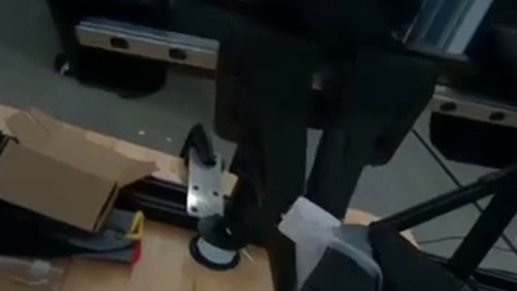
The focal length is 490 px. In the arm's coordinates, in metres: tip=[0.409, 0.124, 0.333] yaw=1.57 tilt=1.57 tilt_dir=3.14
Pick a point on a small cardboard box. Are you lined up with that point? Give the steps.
Small cardboard box: pixel (58, 174)
Where the gripper would land if it went straight down: below the image
Gap right in the image ~ -0.191 m
Gap up in the image ~ 0.317 m
Image right, in the arm's axes = (cos(yaw), sin(yaw)) = (cos(1.57), sin(1.57)) = (0.001, 1.000)
Image up, in the arm's axes = (-sin(yaw), cos(yaw)) = (-1.000, 0.001)
Move = gap right * image right + gap up * image up = -0.191 * (0.001, 1.000) + 0.317 * (-1.000, 0.001) = (-0.317, -0.191) m
Target = tip + move = (0.409, 0.124) + (-0.317, -0.191) = (0.092, -0.067) m
Length of the move = sqrt((-0.317)**2 + (-0.191)**2) = 0.370 m
Lined up (within 0.02 m)? 0.370 >= 0.02, so no
